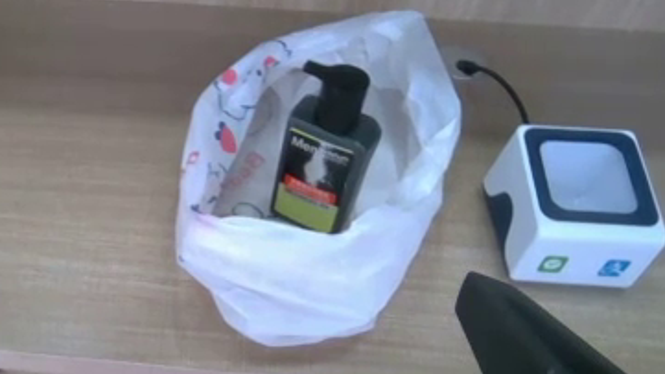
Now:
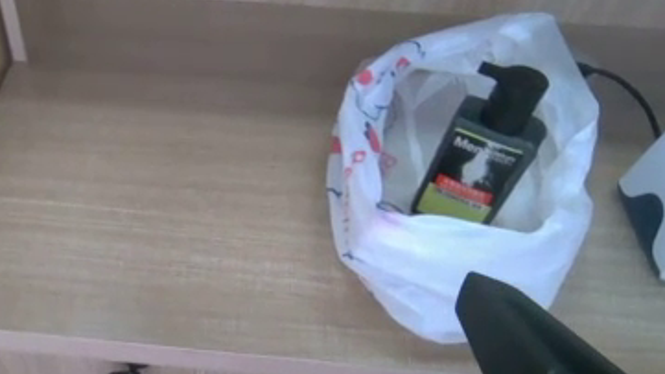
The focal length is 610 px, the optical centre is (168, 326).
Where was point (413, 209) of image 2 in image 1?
[270, 209]
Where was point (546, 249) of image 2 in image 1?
[359, 250]
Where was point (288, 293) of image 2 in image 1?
[132, 296]
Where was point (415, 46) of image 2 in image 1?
[280, 45]
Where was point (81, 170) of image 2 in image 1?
out of view
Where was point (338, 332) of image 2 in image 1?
[176, 334]
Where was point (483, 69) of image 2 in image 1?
[309, 68]
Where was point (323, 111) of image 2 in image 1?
hidden
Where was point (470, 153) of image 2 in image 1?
[308, 153]
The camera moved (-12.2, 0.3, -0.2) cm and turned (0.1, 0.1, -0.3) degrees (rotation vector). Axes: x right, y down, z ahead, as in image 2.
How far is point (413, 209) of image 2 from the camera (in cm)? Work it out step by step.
Same point in image 1: (270, 209)
Lens distortion: small
Corrected for the turn = (270, 209) rotated by (-0.1, -0.1, 0.3) degrees = (269, 211)
Parallax in x = 269 - 413 = -144 px
Pixels from centre = 269 - 168 = 101 px
Depth = (focal length · move right - pixels from centre · move ahead) / parallax = (610 · (-12.2) - 101 · (-0.2)) / (-144) = (-7442 - (-20.2)) / (-144) = -7421.8 / (-144) = 51.5 cm
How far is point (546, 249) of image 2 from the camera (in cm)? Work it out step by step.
Same point in image 1: (359, 250)
Lens distortion: small
Corrected for the turn = (359, 250) rotated by (-0.1, -0.1, 0.3) degrees = (358, 252)
Parallax in x = 358 - 546 = -188 px
Pixels from centre = 358 - 168 = 190 px
Depth = (focal length · move right - pixels from centre · move ahead) / parallax = (610 · (-12.2) - 190 · (-0.2)) / (-188) = (-7442 - (-38)) / (-188) = -7404 / (-188) = 39.4 cm
